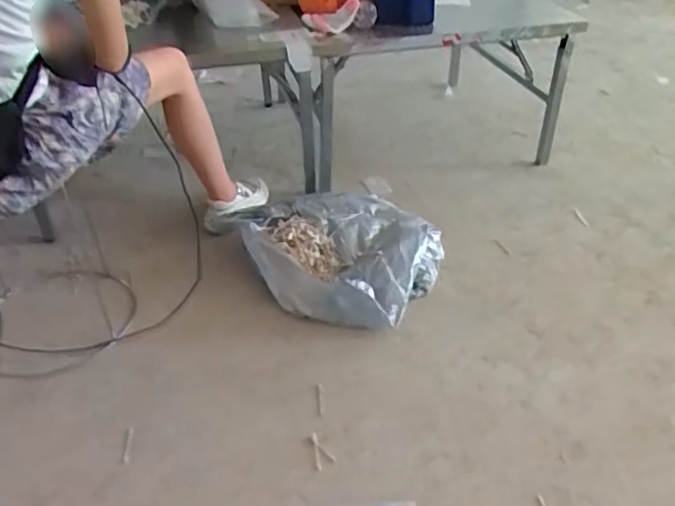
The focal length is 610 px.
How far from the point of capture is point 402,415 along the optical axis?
47.25 inches

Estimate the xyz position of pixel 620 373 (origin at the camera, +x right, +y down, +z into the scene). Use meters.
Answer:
(0.613, 0.260, 1.311)

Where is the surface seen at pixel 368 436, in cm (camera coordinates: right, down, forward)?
(6.0, 35.6, 117.5)

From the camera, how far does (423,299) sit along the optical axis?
1.45 m

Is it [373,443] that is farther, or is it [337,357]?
[337,357]

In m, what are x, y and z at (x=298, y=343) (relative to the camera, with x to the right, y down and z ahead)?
(-0.090, 0.208, 1.387)

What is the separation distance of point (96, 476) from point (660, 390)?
3.691ft

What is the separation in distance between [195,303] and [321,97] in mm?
653

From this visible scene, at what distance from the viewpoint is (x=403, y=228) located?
1.51m

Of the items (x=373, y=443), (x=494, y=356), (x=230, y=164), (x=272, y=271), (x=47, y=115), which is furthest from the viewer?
(x=230, y=164)

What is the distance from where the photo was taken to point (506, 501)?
3.401ft

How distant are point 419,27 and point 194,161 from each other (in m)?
0.69

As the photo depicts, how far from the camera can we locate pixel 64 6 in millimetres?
1615

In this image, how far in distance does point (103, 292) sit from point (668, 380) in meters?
1.31

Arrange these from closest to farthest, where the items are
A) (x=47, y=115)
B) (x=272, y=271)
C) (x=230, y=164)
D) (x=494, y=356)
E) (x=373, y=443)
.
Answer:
(x=47, y=115)
(x=373, y=443)
(x=494, y=356)
(x=272, y=271)
(x=230, y=164)

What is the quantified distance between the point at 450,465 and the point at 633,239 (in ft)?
3.03

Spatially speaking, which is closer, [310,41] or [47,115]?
[47,115]

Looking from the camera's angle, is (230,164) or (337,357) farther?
(230,164)

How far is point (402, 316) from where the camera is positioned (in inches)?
52.67

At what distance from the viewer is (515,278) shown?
154.2 centimetres

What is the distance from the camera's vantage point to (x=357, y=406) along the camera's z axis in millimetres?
1251

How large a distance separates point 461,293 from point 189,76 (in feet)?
2.62

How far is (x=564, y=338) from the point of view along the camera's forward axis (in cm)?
140.9
